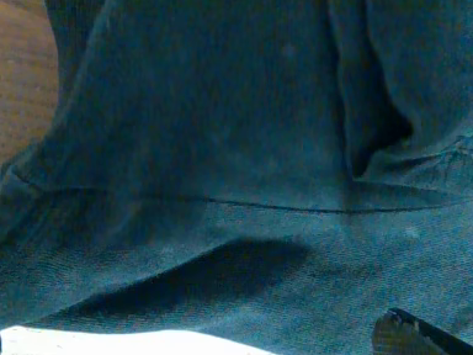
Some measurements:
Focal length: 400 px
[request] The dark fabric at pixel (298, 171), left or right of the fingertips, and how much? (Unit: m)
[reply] Relative to the jaws, the side-to-side position of the dark fabric at pixel (298, 171) is 0.032 m right.
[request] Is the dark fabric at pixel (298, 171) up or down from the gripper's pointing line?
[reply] For pointing at the dark fabric at pixel (298, 171), the required vertical shift in the gripper's frame is up.
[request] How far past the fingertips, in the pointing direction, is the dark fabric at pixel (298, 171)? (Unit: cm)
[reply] To be level with the dark fabric at pixel (298, 171), the gripper must still advance 3.4 cm.
